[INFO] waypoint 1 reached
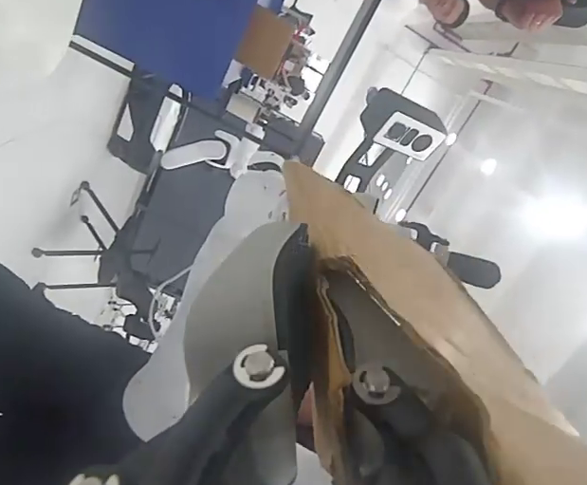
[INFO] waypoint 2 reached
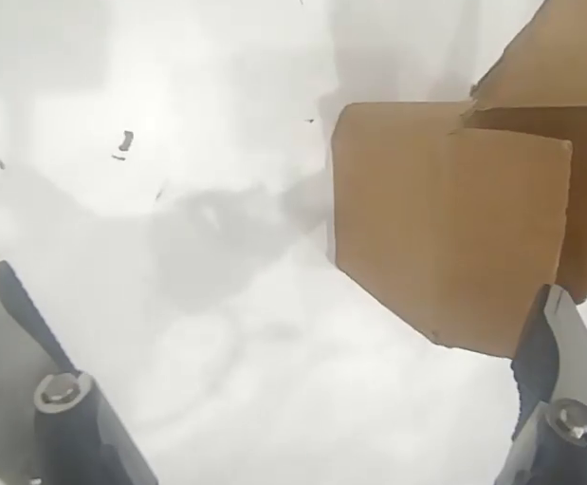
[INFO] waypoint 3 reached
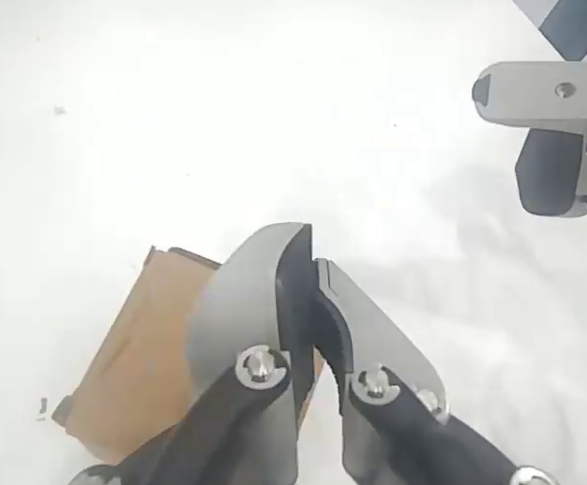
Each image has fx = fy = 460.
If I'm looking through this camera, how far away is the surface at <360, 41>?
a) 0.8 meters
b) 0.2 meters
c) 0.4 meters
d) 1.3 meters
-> c)
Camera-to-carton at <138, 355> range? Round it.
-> 0.2 meters
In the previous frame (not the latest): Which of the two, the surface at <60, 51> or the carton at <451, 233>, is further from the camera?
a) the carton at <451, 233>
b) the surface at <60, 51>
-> b)
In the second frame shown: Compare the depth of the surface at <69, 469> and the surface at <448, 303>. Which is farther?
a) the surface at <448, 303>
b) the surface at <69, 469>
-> a)
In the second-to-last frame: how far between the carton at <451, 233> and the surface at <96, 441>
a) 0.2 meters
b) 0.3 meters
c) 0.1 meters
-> c)
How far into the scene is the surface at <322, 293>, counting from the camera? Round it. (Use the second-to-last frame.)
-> 0.2 meters
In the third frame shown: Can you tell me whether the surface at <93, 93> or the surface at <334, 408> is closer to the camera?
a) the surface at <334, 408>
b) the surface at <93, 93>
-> a)
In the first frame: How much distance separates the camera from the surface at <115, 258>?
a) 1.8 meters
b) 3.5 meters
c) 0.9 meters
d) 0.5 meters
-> b)
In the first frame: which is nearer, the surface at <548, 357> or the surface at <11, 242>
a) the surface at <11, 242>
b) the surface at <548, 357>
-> a)
